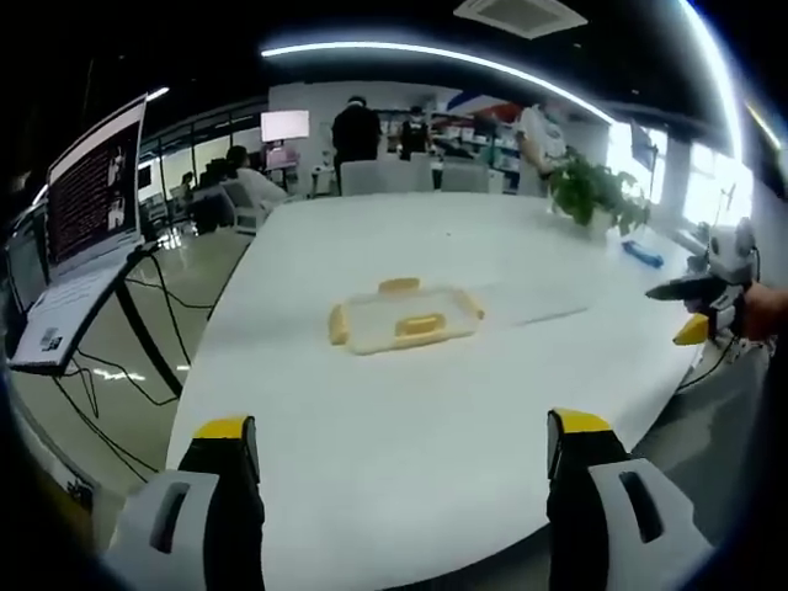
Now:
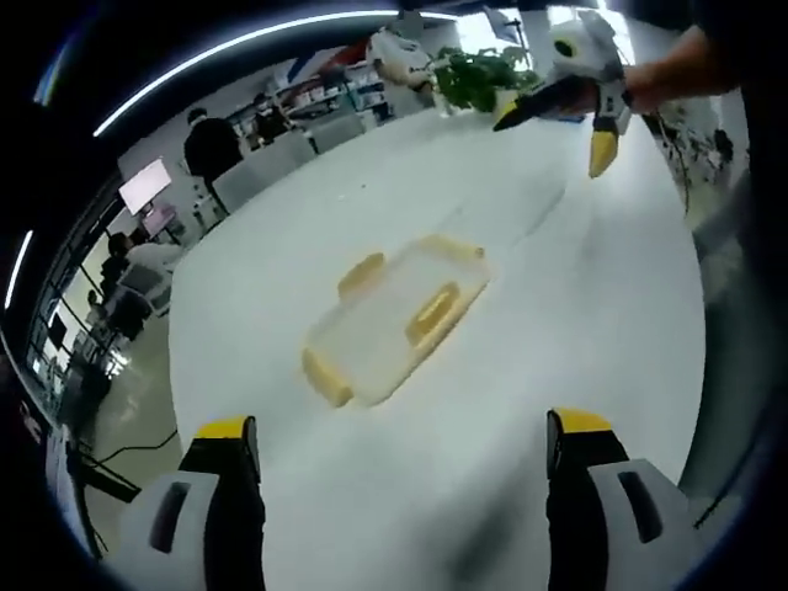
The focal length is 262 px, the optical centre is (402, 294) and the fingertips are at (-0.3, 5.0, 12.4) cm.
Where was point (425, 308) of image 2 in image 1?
[415, 318]
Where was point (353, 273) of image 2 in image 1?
[393, 282]
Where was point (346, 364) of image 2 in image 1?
[355, 325]
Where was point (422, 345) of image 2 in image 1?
[402, 339]
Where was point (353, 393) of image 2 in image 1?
[346, 342]
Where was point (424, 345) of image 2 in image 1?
[403, 339]
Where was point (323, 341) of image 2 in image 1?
[352, 307]
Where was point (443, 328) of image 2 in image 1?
[423, 339]
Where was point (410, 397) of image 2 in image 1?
[380, 363]
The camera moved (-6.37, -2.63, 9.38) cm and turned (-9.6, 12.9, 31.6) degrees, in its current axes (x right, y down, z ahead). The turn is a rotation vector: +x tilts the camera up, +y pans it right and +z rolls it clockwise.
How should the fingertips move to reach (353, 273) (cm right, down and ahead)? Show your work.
Same point in image 1: (393, 282)
Lens distortion: small
Corrected for the turn = (393, 282) rotated by (9.6, -12.9, -31.6) degrees = (317, 262)
Shift in x = 317 − 353 = -36 px
Pixels from centre = 317 − 402 = -85 px
Depth = (focal length × move right − pixels from centre × move ahead) / shift = (262 × (-6.37) − (-85) × 9.38) / (-36) = (-1668.94 − (-797.3)) / (-36) = -871.64 / (-36) = 24.2 cm
Right of the camera = (x − centre x) × depth / focal length = (353 − 402) × 24.2 / 262 = -4.5 cm
Down from the camera = (y − centre y) × depth / focal length = (273 − 294) × 24.2 / 262 = -1.9 cm
From the fingertips = (right, down, depth) − fingertips = (-4.5, -1.9, 24.2) − (-0.3, 5.0, 12.4) = (-4.2, -6.9, 11.8) cm
Is that point where the fingertips would close? no
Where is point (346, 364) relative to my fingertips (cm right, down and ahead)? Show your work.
Same point in image 1: (355, 325)
Lens distortion: small
Corrected for the turn = (355, 325) rotated by (9.6, -12.9, -31.6) degrees = (308, 321)
Shift in y = 321 − 364 = -43 px
Pixels from centre = 321 − 294 = 27 px
Depth = (focal length × move down − pixels from centre × move ahead) / shift = (262 × (-2.63) − 27 × 9.38) / (-43) = (-689.06 − 253.26) / (-43) = -942.32 / (-43) = 21.9 cm
Right of the camera ≈ -4.9 cm
Down from the camera ≈ 6.0 cm
From the fingertips = (right, down, depth) − fingertips = (-4.9, 6.0, 21.9) − (-0.3, 5.0, 12.4) = (-4.6, 1.0, 9.5) cm
Is that point where the fingertips would close? no
